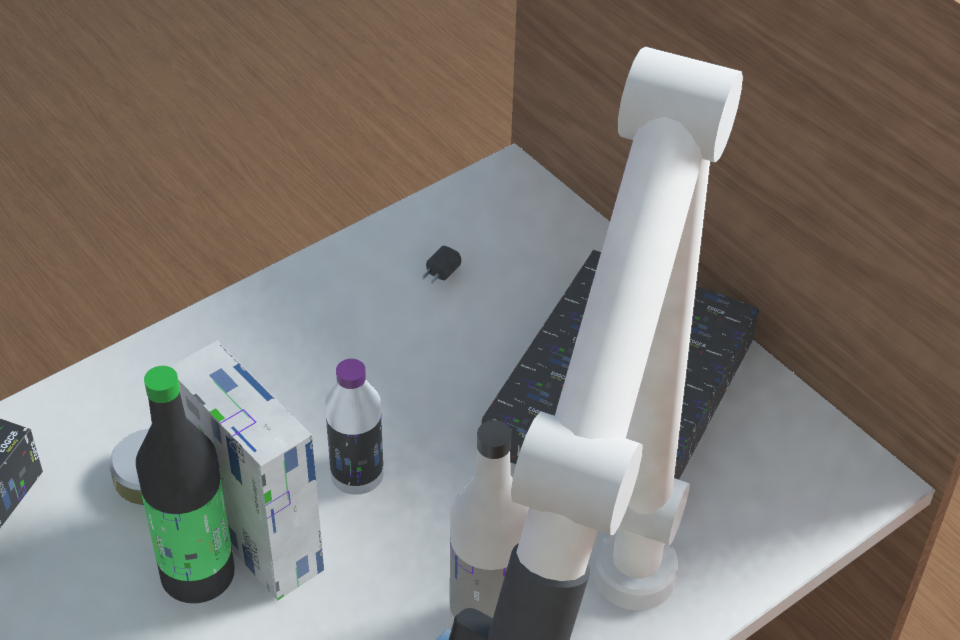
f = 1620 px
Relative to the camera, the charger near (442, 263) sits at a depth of 1.95 m.
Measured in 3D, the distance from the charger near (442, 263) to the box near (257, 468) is 0.52 m.
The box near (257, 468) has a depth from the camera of 1.49 m.
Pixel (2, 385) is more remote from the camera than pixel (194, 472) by 1.33 m.
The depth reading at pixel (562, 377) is 1.78 m.
